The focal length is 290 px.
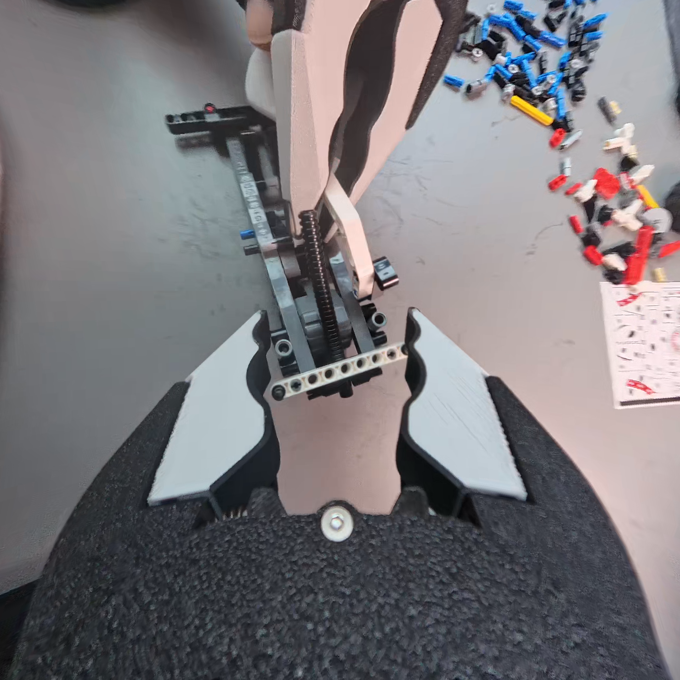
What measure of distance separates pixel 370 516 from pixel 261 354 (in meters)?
0.07

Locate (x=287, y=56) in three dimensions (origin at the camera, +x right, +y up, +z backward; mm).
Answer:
(-17, 93, -94)

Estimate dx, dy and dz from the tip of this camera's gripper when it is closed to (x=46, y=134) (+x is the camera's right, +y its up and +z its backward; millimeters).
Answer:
(-177, 110, -19)

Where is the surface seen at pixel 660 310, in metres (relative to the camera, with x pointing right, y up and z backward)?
(0.281, 0.026, -0.250)

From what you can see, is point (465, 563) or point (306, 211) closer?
point (465, 563)

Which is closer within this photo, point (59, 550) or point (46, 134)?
point (59, 550)

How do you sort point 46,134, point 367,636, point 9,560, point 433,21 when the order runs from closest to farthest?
point 367,636, point 433,21, point 9,560, point 46,134

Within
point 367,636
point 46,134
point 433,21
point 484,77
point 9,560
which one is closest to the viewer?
point 367,636

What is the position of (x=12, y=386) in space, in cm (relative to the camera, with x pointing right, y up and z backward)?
(-18.1, -2.6, -15.8)

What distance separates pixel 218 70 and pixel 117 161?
93mm

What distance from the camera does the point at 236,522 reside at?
0.05 meters

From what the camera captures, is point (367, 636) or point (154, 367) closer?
point (367, 636)

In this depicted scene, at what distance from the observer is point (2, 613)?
138mm

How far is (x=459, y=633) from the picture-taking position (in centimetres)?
4.0

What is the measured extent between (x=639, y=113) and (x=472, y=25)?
0.578 feet

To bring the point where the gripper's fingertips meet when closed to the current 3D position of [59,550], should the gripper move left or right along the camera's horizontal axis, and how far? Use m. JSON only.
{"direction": "left", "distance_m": 0.050}

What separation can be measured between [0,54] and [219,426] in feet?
0.91

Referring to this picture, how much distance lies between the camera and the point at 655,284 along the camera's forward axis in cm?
25.1

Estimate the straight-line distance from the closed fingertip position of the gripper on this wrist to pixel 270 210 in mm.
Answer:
70

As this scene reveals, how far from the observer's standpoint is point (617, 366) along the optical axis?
23.8 cm

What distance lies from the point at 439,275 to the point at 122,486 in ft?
0.69

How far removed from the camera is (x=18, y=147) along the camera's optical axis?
6.64 inches

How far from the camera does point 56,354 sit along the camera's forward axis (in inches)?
6.43

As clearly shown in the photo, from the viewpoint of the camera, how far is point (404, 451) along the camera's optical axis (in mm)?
75

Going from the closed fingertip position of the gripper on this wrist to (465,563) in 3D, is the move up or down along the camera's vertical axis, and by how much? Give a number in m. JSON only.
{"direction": "down", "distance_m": 0.051}

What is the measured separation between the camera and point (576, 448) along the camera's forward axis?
8.84 inches

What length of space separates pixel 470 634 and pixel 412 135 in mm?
269
